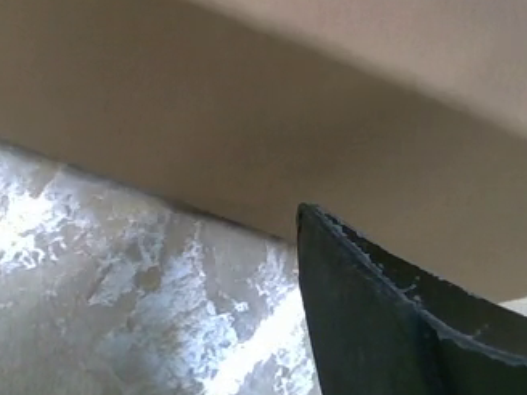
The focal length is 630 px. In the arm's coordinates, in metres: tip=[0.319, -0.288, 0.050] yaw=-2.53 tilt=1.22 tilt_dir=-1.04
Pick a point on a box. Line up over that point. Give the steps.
Box: at (201, 5)
Spot straight below the gripper: (113, 246)
Gap right in the image ~ 0.000 m
Gap up in the image ~ 0.026 m
Image right, in the arm's axes = (cos(yaw), sin(yaw)) = (cos(-2.53), sin(-2.53)) = (-0.819, -0.574)
Image up, in the arm's axes = (-sin(yaw), cos(yaw)) = (0.574, -0.819)
Move = gap right * image right + gap up * image up = 0.000 * (-0.819, -0.574) + 0.026 * (0.574, -0.819) = (0.015, -0.021) m
Goal = tip + move = (0.319, -0.288) + (0.015, -0.021) = (0.334, -0.309) m
Distance to move = sqrt(0.015**2 + (-0.021)**2) = 0.026 m
Lined up before the move (within 0.02 m)? 0.026 >= 0.02, so no
